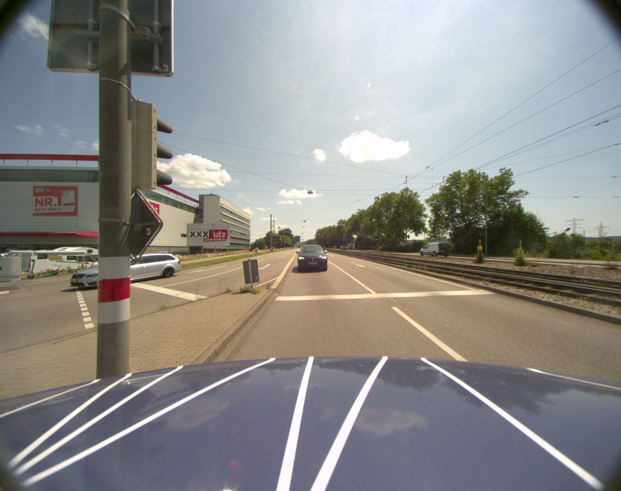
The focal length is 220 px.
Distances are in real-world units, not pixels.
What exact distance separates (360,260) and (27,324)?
1893cm

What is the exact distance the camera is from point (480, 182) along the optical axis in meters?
34.1

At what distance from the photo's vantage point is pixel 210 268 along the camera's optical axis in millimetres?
18094

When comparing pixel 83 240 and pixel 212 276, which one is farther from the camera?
pixel 83 240

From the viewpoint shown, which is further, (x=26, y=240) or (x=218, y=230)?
(x=26, y=240)

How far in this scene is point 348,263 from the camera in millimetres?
18322

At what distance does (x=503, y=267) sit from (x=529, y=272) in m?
2.29

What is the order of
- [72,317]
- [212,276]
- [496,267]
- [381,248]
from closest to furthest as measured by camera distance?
[72,317], [212,276], [496,267], [381,248]

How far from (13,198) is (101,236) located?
82.1 ft

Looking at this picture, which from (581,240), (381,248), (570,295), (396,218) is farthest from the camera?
(381,248)

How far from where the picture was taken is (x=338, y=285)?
28.3ft

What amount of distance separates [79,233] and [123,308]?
71711 mm

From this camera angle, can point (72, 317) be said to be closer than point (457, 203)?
Yes

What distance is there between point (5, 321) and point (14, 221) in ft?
300

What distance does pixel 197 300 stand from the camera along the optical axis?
7.22 metres

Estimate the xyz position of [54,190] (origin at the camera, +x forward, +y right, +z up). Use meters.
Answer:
(59.77, -70.45, 15.80)

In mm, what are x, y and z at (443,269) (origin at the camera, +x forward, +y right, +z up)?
(14538, 8771, -1429)

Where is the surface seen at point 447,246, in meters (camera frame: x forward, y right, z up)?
(26.45, 16.42, 0.15)

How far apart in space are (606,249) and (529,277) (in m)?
25.6

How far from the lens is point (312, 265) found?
41.4 feet

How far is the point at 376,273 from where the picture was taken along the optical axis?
11.6m

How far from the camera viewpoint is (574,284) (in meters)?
8.81

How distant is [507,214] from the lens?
2976 cm
